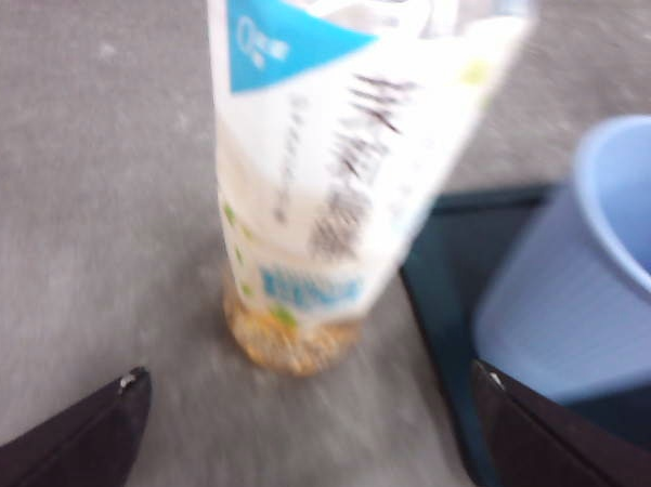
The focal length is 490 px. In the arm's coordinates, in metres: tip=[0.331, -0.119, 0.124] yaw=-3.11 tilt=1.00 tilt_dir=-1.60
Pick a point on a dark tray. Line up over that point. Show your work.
Dark tray: at (464, 240)
Spot straight below the gripper: (292, 476)
Offset right in the picture ≈ 0.091 m
Offset up in the picture ≈ 0.120 m
Picture right, in the arm's axes = (cos(yaw), sin(yaw)) = (cos(-3.11), sin(-3.11)) = (-1.000, -0.032)
Picture up, in the arm's axes = (-sin(yaw), cos(yaw)) = (0.032, -1.000)
Move = offset right · picture right + offset up · picture up = 0.091 · (-1.000, -0.032) + 0.120 · (0.032, -1.000) = (-0.087, -0.123) m
New position = tip + move = (0.331, -0.119) + (-0.087, -0.123) = (0.244, -0.242) m
Length of the move = √((-0.087)² + (-0.123)²) = 0.151 m
Lined up to begin with (within 0.02 m)? 0.151 ≥ 0.02, so no
